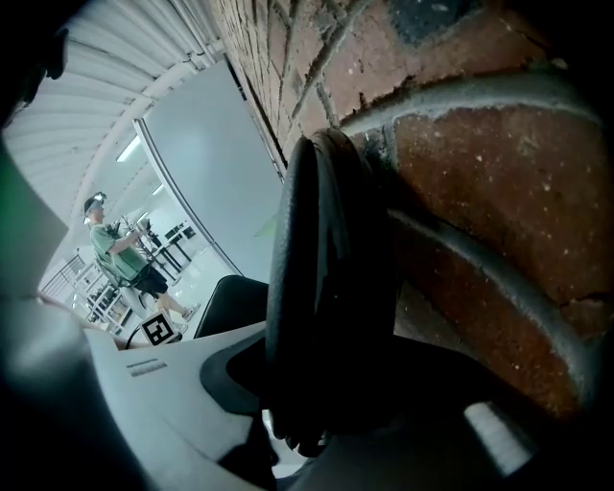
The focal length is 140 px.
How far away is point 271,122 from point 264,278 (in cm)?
87.7

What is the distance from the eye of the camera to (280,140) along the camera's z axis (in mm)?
479

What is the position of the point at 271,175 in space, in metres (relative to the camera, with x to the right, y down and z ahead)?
(-0.179, -0.365, 0.648)

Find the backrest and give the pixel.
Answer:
(326, 289)

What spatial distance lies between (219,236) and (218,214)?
0.426ft

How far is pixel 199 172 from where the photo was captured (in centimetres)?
54.7

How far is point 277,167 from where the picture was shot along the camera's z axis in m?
0.663

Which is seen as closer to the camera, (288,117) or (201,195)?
(288,117)

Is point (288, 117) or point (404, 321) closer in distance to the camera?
point (404, 321)

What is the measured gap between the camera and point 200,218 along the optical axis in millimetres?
659

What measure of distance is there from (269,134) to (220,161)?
0.866 ft

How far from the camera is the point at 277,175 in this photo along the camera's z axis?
652 mm

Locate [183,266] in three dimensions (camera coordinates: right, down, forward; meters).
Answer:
(-3.159, 0.389, 2.981)

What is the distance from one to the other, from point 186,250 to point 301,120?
4488 millimetres

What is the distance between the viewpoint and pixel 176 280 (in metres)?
2.532

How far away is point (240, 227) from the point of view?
2.439ft

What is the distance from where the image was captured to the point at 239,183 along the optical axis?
62.8 centimetres
